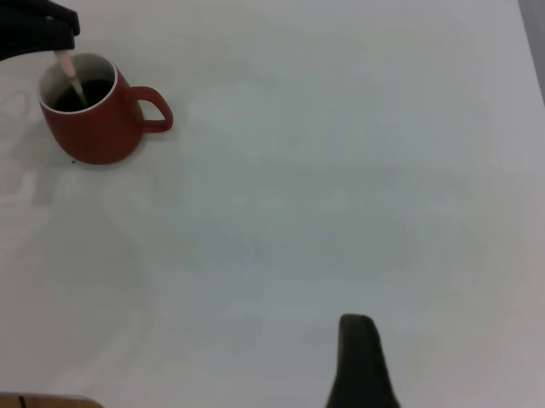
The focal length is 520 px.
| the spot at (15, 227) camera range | 53 cm. |
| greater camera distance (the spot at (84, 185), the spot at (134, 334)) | The spot at (84, 185). |
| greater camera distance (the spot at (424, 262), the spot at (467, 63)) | The spot at (467, 63). |
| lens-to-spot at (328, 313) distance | 48 cm. |
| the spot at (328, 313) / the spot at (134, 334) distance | 18 cm. |
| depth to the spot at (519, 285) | 49 cm. |
